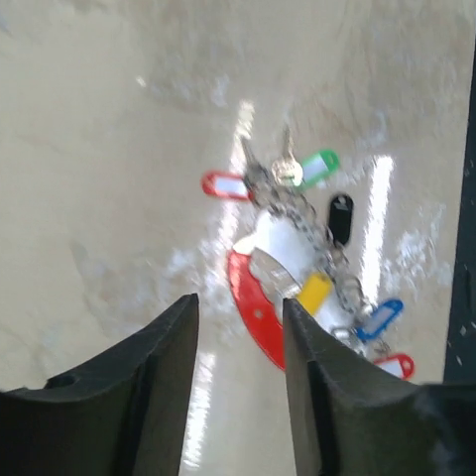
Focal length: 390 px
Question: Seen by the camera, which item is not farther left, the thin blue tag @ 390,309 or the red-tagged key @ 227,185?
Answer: the thin blue tag

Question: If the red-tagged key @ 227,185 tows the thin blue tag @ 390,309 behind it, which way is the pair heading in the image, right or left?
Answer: left

